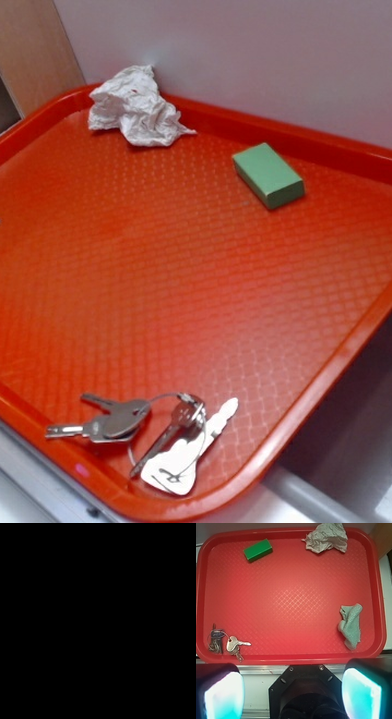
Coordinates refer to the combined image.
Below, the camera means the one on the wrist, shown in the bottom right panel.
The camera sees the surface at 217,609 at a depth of 12.2 in.
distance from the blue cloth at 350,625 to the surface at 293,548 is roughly 9.0 in
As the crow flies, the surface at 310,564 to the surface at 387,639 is 10.3 in.
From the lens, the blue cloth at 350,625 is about 11.6 in away.
